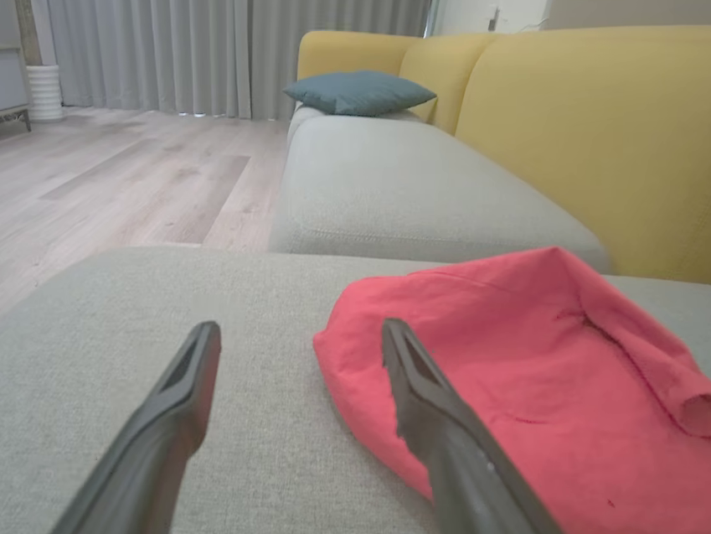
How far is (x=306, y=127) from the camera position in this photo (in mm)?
1397

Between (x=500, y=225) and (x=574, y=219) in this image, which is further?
(x=574, y=219)

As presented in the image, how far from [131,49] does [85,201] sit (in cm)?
243.5

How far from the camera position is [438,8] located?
3.126 meters

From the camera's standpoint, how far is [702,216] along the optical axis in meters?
0.648

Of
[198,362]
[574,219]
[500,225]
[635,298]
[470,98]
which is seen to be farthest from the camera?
[470,98]

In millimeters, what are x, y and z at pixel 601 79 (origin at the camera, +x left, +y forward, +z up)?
(-474, 874, 363)

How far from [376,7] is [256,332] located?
365.3 cm

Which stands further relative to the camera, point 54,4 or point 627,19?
point 54,4

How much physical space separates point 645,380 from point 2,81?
3.080 m

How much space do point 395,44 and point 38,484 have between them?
2.912 meters

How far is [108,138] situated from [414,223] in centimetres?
248.4

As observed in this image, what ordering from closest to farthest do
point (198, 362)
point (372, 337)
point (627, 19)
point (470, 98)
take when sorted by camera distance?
1. point (198, 362)
2. point (372, 337)
3. point (627, 19)
4. point (470, 98)

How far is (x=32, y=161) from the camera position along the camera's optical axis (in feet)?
6.133

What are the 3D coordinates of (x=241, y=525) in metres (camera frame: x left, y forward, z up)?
(0.056, 0.188, -0.129)

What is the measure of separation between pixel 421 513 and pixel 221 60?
149.05 inches

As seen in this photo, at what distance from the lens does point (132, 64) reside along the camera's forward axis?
3.260 meters

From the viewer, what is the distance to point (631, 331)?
25.3 cm

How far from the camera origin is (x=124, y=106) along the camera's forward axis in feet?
11.107

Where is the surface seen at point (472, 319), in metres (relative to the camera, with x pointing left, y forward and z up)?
(-0.072, 0.264, -0.033)

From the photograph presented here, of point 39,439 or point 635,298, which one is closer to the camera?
point 39,439

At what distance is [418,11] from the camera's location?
3365 millimetres

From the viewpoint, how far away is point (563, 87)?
99.5 cm
